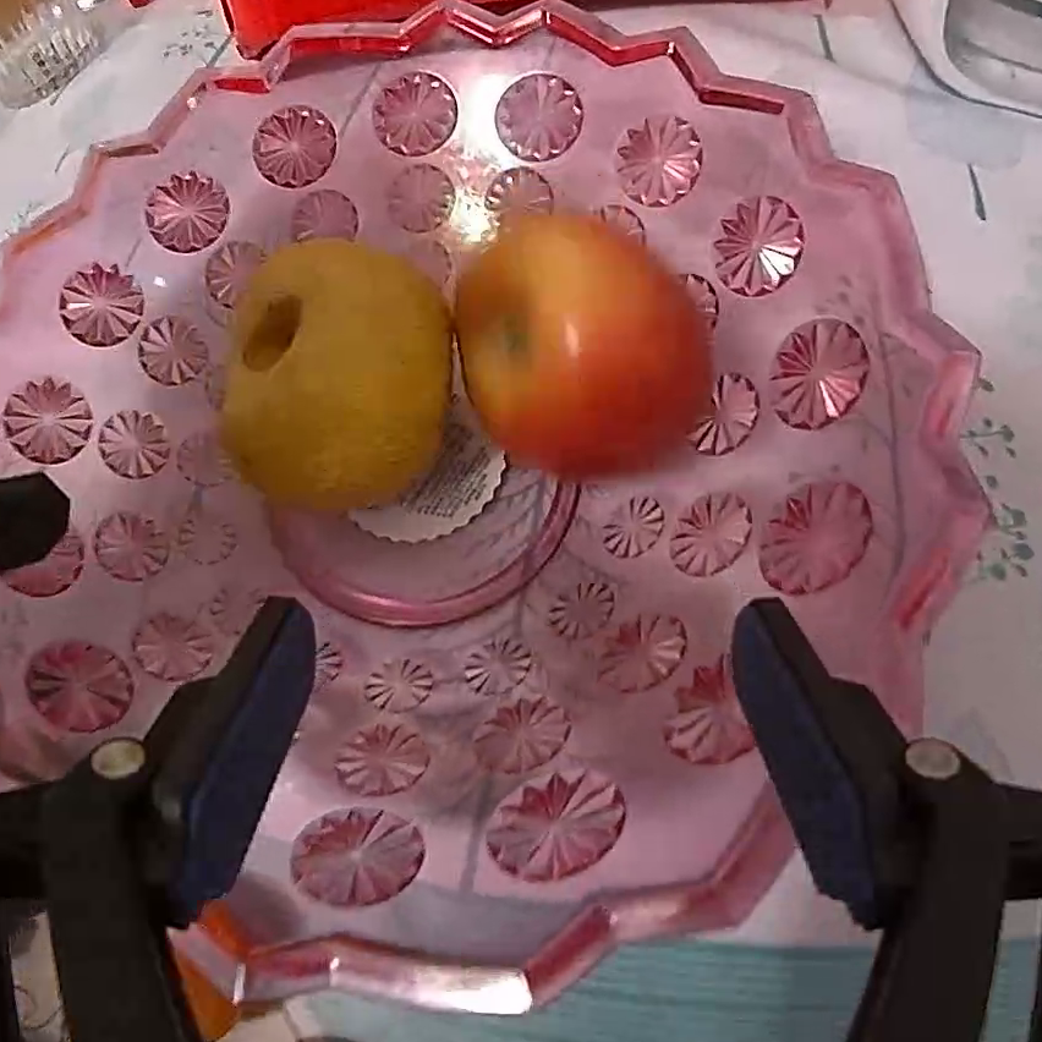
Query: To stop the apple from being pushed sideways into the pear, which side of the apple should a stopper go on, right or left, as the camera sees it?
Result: left
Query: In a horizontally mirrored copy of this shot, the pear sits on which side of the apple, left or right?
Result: right
